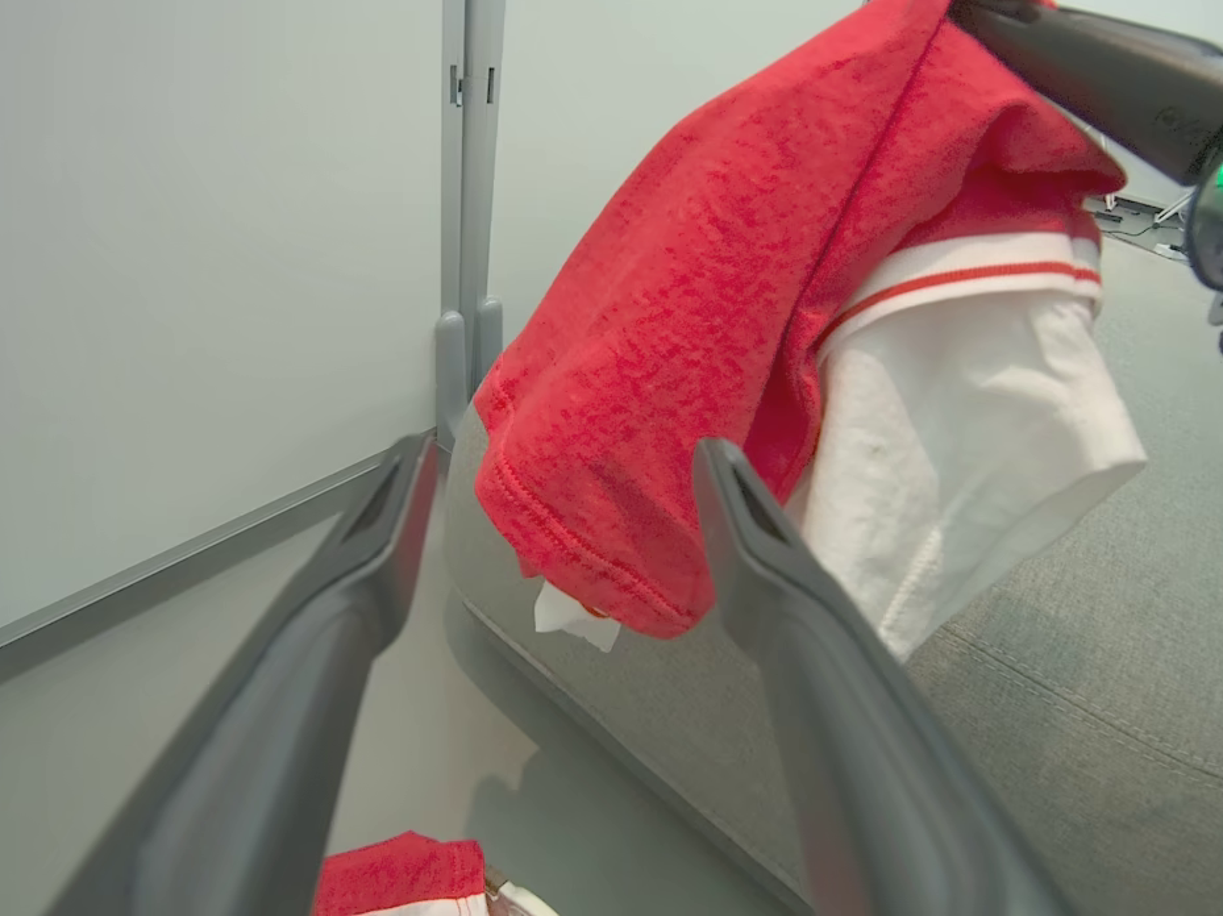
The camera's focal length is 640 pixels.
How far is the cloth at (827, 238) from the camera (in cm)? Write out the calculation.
True size ≈ 19.1 cm
Edge pixels: (509, 541), (1006, 69)
Size in the image = √((1006 − 509)² + (541 − 69)²) = 685 px
Depth = focal length × true size ÷ size in the image = 640 × 19.1 ÷ 685 = 17.8 cm
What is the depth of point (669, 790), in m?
0.473
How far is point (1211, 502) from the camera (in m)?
0.382
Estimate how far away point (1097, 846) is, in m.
0.278
